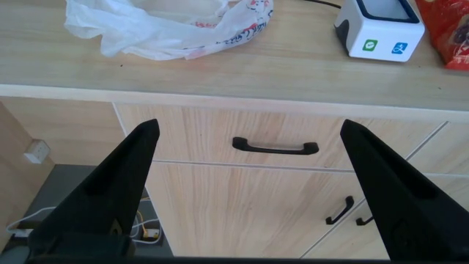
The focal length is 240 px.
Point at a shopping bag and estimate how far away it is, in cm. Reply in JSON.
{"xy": [176, 26], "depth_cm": 28.1}
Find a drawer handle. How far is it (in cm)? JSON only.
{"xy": [275, 151], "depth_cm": 35.4}
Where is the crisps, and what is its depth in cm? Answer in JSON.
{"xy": [451, 29], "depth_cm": 39.4}
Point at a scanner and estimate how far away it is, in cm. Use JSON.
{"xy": [379, 29], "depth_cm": 35.1}
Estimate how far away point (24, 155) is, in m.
1.02
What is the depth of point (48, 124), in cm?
99.5
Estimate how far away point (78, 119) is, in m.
0.98
